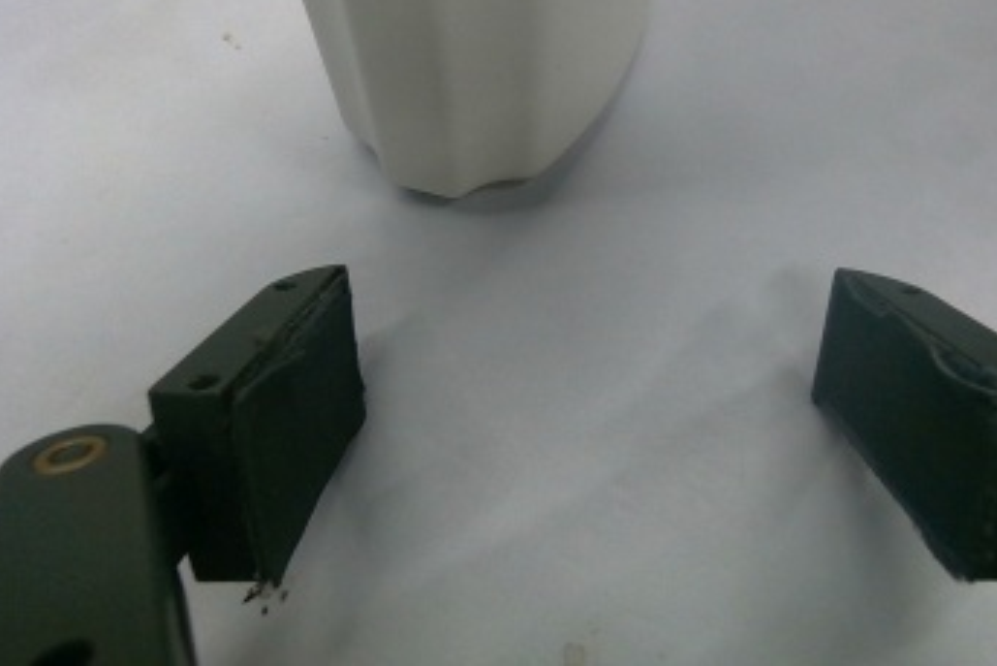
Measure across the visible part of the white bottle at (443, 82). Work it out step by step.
Real size ≈ 5.6 cm
Opposite edges: (332, 82), (620, 82)
Apparent size = 620 − 332 = 288 px
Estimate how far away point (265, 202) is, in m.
0.120
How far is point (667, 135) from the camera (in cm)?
12.9
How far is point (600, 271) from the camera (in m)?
0.115
